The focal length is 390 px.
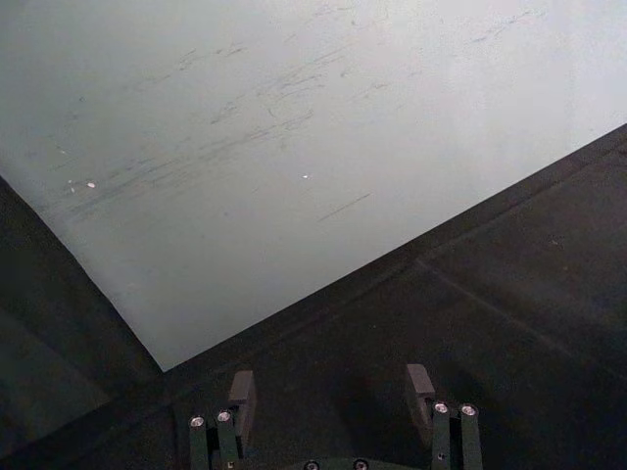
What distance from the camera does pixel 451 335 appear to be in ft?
1.084

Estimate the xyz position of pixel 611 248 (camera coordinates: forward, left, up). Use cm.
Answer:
(35.3, -27.4, -1.8)

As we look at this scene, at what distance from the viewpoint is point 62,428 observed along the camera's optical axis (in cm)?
40.5

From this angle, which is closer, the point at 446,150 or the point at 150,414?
the point at 150,414

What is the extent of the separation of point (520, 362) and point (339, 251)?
0.515 meters

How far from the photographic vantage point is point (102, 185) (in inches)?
24.21

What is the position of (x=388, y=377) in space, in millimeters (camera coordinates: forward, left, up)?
(315, -60, -121)

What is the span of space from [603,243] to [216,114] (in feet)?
1.819

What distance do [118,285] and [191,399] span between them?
1.255ft

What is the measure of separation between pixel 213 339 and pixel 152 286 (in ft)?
0.533

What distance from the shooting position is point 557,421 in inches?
9.97

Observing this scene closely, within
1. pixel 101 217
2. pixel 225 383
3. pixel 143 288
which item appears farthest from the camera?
pixel 143 288

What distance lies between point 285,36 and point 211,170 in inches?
10.04

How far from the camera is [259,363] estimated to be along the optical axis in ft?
1.234

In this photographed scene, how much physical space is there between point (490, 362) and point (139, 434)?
1.044 ft

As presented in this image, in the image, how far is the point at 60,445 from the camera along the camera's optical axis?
0.385m

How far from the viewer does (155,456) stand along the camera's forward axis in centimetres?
32.7

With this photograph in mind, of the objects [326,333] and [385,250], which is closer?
[326,333]

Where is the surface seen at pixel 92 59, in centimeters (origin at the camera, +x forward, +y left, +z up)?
(55.8, 32.5, 24.8)

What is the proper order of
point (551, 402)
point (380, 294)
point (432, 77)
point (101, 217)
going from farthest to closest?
1. point (432, 77)
2. point (101, 217)
3. point (380, 294)
4. point (551, 402)

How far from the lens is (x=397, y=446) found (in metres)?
0.266

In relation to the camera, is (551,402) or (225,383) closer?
(551,402)

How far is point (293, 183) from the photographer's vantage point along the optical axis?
71.7 centimetres
